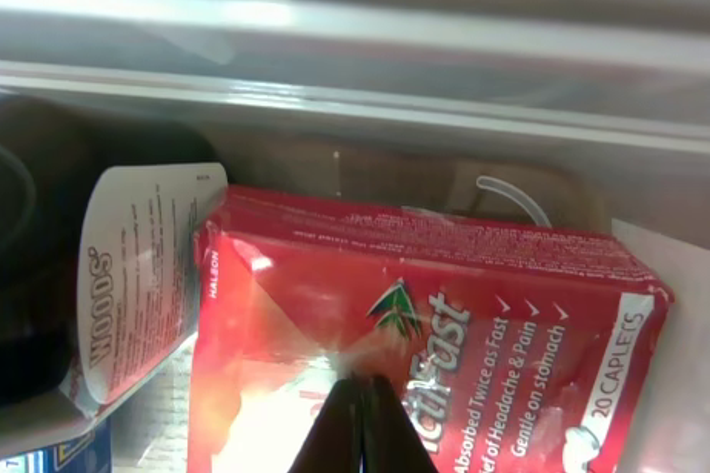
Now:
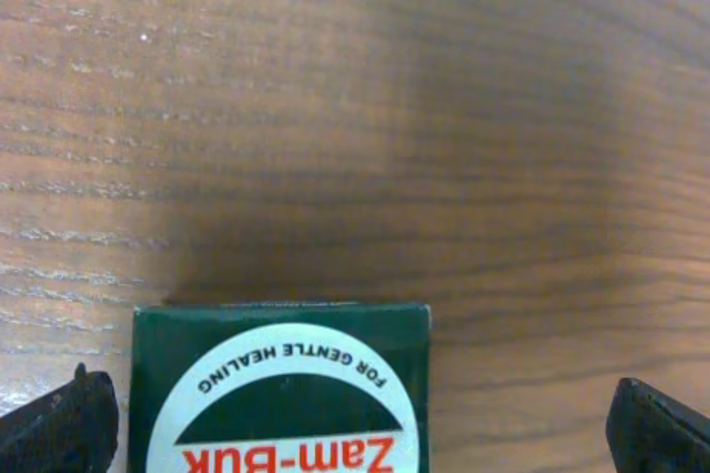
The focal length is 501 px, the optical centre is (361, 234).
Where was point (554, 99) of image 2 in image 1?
out of view
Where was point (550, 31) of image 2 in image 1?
out of view
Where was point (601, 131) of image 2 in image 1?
out of view
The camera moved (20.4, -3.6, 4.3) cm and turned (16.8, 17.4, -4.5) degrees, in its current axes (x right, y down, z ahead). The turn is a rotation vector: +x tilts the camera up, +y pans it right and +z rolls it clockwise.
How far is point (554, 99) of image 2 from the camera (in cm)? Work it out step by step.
Same point in image 1: out of view, so can't triangulate
Depth by eye ~ 15.9 cm
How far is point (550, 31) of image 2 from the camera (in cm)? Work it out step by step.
Same point in image 1: out of view, so can't triangulate
Depth by eye ~ 16.2 cm
